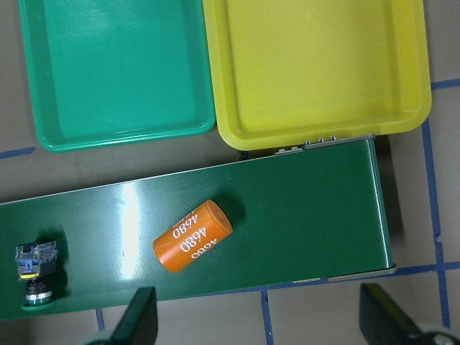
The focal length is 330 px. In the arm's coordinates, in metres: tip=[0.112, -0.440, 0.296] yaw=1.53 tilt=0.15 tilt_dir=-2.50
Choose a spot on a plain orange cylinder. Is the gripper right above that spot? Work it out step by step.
Plain orange cylinder: at (205, 226)
Spot straight below the gripper: (261, 222)
Offset right in the image ~ -0.061 m
Offset up in the image ~ 0.001 m
Image right, in the arm's axes = (cos(yaw), sin(yaw)) = (cos(1.53), sin(1.53)) = (0.041, 0.999)
Image up, in the arm's axes = (-sin(yaw), cos(yaw)) = (-0.999, 0.041)
Move = offset right * image right + offset up * image up = -0.061 * (0.041, 0.999) + 0.001 * (-0.999, 0.041) = (-0.004, -0.061) m
Target = tip + move = (0.112, -0.440) + (-0.004, -0.061) = (0.108, -0.501) m
Length of the move = sqrt((-0.004)**2 + (-0.061)**2) = 0.061 m
Lined up (within 0.02 m)? 0.061 >= 0.02, so no
